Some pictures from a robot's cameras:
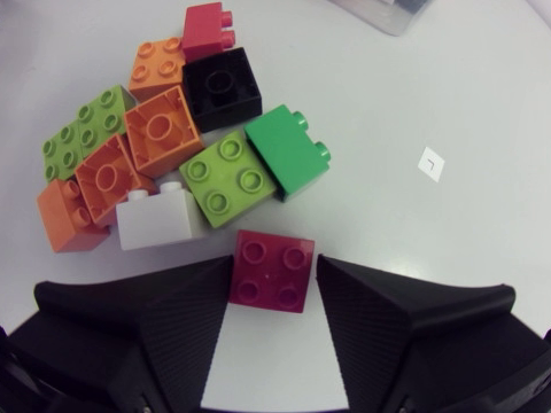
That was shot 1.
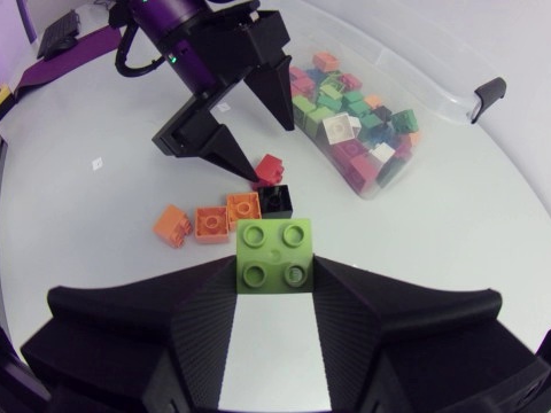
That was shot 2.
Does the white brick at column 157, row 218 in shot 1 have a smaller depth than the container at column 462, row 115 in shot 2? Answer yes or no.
yes

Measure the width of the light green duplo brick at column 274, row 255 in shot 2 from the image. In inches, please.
about 1.1 inches

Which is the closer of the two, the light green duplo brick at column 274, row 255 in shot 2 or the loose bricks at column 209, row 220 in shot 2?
the light green duplo brick

